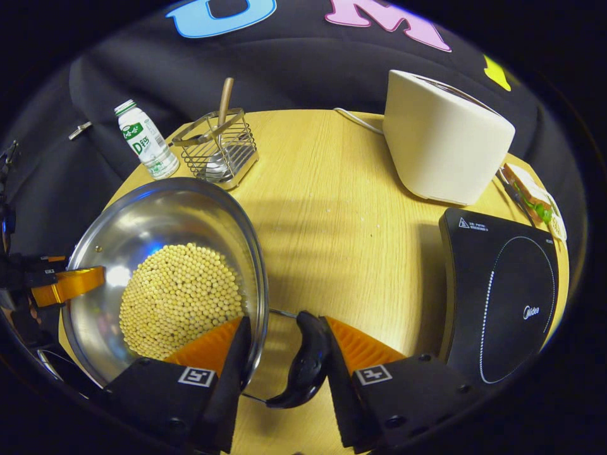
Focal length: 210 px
What depth would a depth sensor at the camera report for the pot at pixel (164, 265) in centimeters? About 19 centimetres
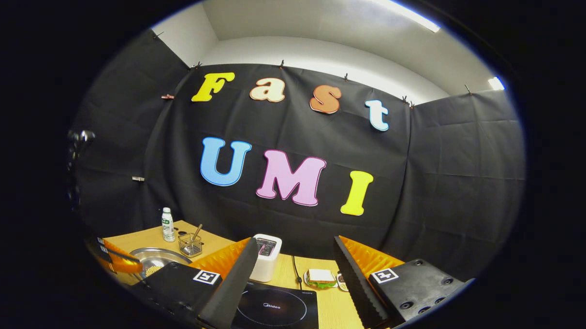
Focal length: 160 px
What depth would a depth sensor at the camera report for the surface at (285, 260) in centimeters? About 66 centimetres
